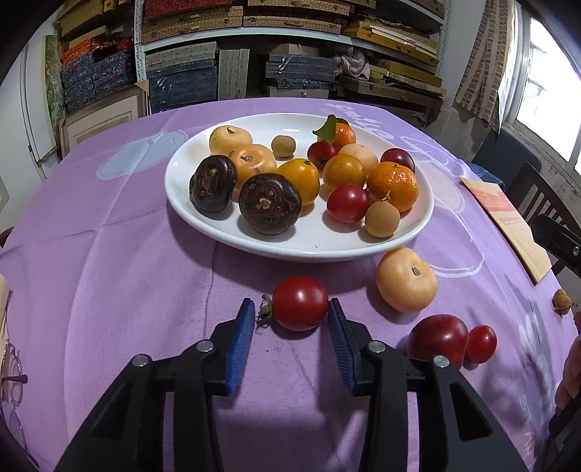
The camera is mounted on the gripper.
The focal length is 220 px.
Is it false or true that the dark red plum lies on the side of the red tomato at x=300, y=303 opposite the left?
True.
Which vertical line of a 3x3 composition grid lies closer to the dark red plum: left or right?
Right.
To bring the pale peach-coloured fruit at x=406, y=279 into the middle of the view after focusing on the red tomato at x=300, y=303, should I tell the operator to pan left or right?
Right.
